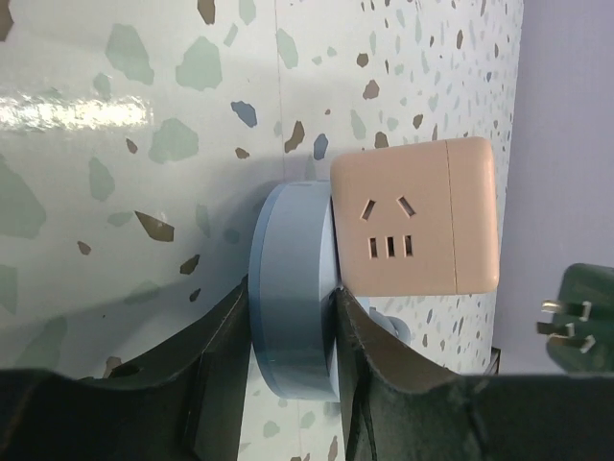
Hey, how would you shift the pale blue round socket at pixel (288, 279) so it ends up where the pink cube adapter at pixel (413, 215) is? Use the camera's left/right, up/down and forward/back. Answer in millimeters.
44 millimeters right, 22 millimeters up, 3 millimeters forward

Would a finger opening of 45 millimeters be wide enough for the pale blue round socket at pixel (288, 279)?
Yes

